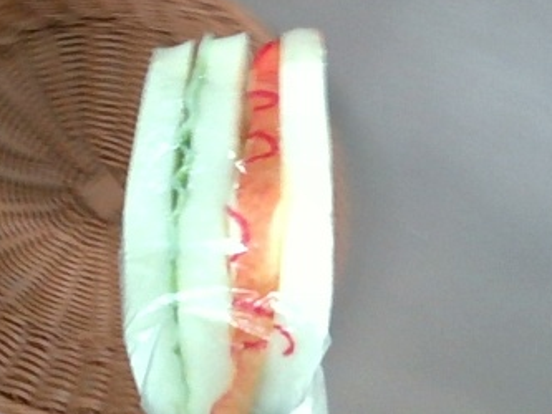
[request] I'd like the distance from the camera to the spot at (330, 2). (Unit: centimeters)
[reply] I'd estimate 39.1 centimeters.
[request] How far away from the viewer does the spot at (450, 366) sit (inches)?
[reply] Around 18.0 inches.
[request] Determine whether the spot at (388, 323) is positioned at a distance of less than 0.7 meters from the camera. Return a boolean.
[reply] True
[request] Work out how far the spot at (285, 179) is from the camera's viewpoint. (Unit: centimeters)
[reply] I'd say 13.5 centimeters.
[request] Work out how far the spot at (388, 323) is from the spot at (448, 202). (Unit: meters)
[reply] ~0.095 meters
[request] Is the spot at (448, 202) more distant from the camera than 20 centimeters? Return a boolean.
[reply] True
